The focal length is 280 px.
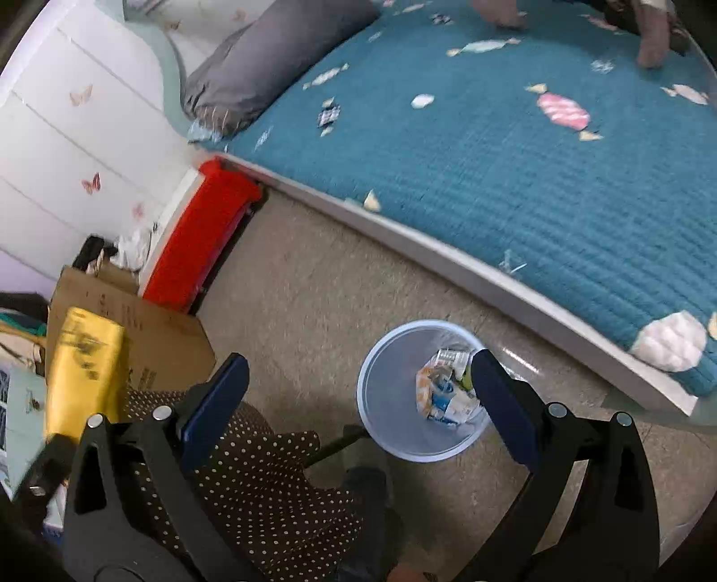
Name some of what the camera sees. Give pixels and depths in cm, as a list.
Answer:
- bin (394, 398): 57.1 cm

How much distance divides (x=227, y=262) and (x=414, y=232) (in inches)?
49.90

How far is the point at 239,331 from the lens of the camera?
3.694ft

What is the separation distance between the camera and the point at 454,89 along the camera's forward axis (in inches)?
16.15

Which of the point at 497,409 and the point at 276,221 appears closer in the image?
the point at 497,409

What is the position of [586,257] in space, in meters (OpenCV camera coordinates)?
(0.236, -0.019, 0.216)

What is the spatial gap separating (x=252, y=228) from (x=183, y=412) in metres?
1.416

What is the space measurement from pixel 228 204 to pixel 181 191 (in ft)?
0.965

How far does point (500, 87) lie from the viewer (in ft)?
1.170

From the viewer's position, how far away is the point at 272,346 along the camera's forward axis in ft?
3.262

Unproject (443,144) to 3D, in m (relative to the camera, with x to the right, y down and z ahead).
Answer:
(0.127, -0.200, 0.372)

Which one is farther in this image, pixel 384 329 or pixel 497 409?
pixel 384 329

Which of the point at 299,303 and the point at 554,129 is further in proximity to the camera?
the point at 299,303

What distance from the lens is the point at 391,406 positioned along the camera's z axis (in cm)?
54.9

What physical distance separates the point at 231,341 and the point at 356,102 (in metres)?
1.076

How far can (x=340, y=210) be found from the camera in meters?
0.527

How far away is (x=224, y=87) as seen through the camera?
717 mm

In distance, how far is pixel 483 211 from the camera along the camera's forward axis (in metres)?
0.301
